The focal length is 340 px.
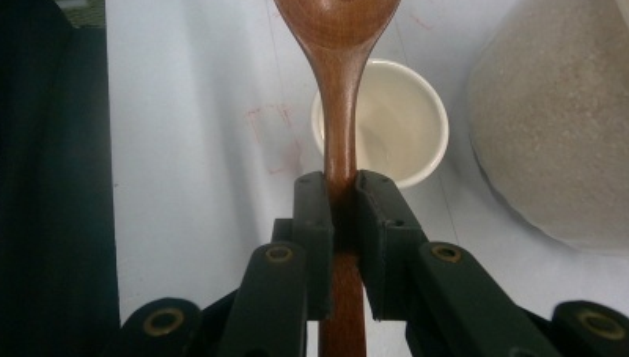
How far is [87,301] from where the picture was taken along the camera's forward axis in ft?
0.755

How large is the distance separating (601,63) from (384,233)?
0.382 ft

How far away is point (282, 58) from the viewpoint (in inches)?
9.19

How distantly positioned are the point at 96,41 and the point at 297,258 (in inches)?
12.39

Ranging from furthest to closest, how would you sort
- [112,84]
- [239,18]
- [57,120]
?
[57,120] → [239,18] → [112,84]

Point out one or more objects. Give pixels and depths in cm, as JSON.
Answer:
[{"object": "wooden spoon", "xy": [340, 87], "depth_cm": 9.3}]

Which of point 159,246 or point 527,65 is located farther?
point 159,246

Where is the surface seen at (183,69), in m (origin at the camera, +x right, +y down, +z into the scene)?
(-0.086, -0.071, 0.222)

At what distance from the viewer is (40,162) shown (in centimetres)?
24.8

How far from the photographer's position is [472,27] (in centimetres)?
26.0

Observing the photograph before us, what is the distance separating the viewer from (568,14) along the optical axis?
13.7 cm

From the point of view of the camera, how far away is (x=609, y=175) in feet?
0.451

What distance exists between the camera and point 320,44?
92 mm

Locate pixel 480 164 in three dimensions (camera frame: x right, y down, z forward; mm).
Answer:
(105, -9, 217)

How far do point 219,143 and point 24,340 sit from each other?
0.601 ft

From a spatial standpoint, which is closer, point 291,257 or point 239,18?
point 291,257

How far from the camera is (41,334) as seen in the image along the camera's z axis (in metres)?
0.222

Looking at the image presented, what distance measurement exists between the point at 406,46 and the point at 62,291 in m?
0.296
